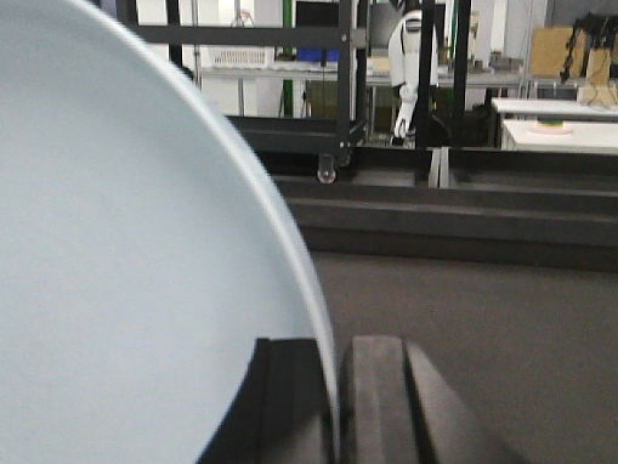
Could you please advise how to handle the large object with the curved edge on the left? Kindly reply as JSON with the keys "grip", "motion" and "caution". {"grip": "hold it firmly but gently by the rim", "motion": "move it slowly and keep it steady", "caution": "avoid squeezing hard or knocking the edge, as it may be breakable"}
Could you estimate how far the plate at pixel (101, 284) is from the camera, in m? 0.14
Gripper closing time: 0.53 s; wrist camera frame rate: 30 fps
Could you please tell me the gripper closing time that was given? The gripper closing time given is 0.53 s.
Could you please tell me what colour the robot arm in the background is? The robot arm in the background is mostly white.
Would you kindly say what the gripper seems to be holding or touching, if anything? The gripper seems to be holding or touching a large, smooth, pale object with a curved rim.
